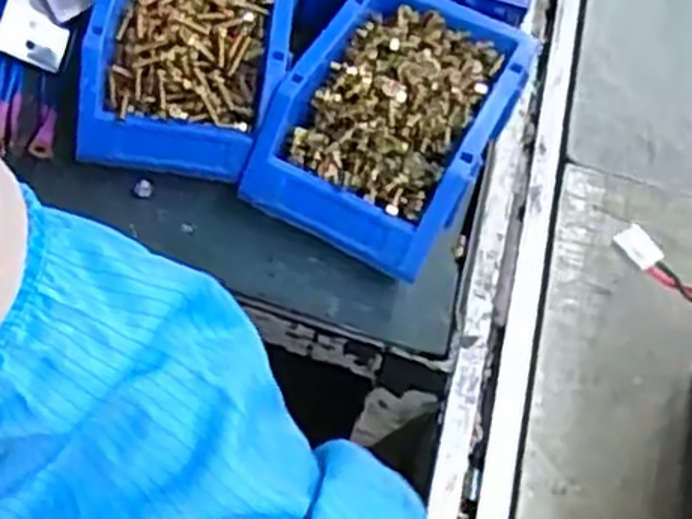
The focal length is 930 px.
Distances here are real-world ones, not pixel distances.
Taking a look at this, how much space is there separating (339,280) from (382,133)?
0.082 meters

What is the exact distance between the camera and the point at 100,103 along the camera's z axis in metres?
0.487

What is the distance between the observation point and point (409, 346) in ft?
1.588

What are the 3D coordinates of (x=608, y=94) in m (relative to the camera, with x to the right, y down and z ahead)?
(0.177, -0.112, 0.644)

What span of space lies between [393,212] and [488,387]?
0.362 feet

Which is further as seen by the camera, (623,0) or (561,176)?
(623,0)

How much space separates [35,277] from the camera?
29.7 cm

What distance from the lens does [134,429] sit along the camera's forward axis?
1.075 ft

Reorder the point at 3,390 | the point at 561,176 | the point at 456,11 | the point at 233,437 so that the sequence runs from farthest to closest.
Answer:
the point at 561,176, the point at 456,11, the point at 233,437, the point at 3,390

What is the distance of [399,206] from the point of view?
0.482 m

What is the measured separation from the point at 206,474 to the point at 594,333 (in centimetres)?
28.6

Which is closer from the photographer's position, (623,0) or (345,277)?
(345,277)

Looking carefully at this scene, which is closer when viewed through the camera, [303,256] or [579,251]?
[303,256]

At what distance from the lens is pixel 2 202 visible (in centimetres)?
28.8

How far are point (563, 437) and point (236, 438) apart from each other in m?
0.231

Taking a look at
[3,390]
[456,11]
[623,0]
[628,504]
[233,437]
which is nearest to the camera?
[3,390]

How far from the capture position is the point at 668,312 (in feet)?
1.808

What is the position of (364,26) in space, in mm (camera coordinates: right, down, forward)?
(11, -131, 522)

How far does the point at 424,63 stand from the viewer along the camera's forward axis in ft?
1.664

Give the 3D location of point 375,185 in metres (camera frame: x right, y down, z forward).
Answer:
(0.015, -0.038, 0.485)

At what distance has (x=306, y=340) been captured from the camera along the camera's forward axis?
497mm

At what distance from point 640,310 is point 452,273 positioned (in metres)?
0.113

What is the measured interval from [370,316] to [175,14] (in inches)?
7.74
